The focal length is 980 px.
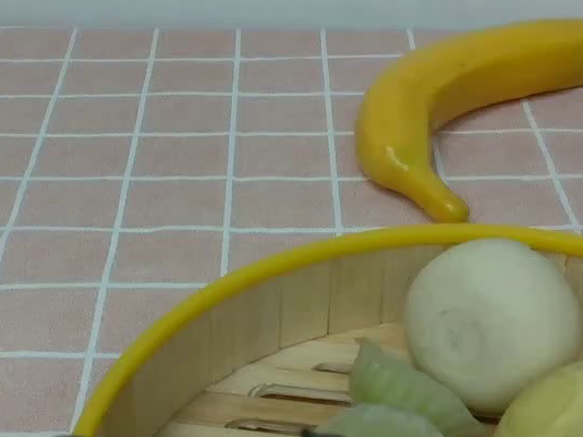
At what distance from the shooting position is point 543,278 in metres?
0.294

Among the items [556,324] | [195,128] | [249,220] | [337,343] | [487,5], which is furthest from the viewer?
[487,5]

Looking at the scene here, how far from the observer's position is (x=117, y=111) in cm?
49.2

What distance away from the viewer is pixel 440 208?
41.3cm

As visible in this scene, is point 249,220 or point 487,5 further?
point 487,5

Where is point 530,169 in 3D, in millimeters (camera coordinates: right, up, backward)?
(106, 22, -459)

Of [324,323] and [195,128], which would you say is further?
[195,128]

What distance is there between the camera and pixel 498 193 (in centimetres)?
44.2

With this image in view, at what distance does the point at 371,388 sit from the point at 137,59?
29.6 cm

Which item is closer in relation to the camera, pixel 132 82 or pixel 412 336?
pixel 412 336

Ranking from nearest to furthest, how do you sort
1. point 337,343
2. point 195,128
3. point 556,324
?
point 556,324 < point 337,343 < point 195,128

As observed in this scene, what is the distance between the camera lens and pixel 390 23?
1.888 ft

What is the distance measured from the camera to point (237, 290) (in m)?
0.313

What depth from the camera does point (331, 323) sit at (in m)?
0.338

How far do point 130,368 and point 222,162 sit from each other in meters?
0.191

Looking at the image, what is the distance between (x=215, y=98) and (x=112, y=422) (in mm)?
262

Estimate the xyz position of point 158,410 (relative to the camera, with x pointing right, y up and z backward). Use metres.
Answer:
(-0.041, -0.060, -0.300)

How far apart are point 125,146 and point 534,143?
0.191 meters

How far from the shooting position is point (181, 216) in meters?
0.420

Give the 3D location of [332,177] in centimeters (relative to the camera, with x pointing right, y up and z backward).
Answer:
(1.8, 1.9, -45.0)

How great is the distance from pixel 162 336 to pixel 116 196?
0.151 m

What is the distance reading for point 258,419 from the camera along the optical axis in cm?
31.2

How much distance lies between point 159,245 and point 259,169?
7.2 centimetres
